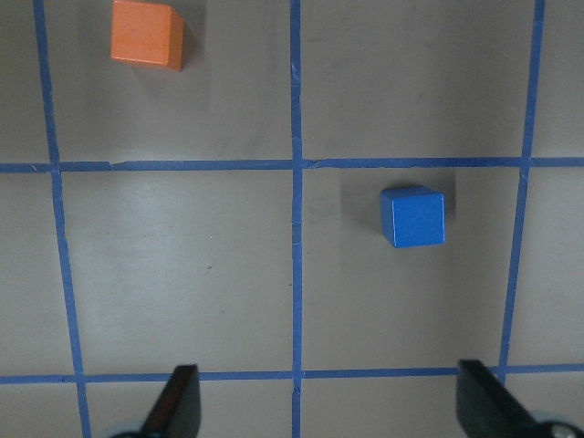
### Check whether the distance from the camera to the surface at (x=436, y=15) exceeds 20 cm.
Yes

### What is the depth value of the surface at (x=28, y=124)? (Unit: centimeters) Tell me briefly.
In camera coordinates, the surface at (x=28, y=124) has a depth of 41.9 cm.

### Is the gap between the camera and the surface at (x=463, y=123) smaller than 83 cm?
Yes

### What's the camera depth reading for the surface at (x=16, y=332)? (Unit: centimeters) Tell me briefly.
In this image, the depth of the surface at (x=16, y=332) is roughly 46.4 cm.

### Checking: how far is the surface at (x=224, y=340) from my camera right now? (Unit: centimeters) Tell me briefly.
Along the camera's viewing axis, the surface at (x=224, y=340) is 47.2 cm out.

